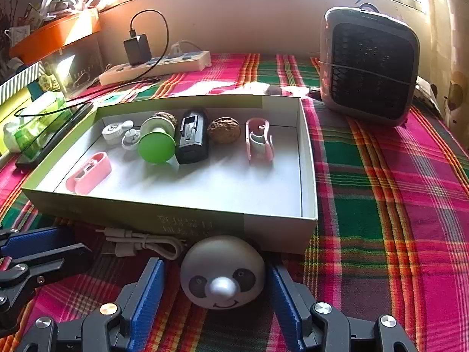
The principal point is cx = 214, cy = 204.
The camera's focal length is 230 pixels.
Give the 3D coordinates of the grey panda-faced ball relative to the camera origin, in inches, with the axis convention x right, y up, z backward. (0.2, -1.3, -4.4)
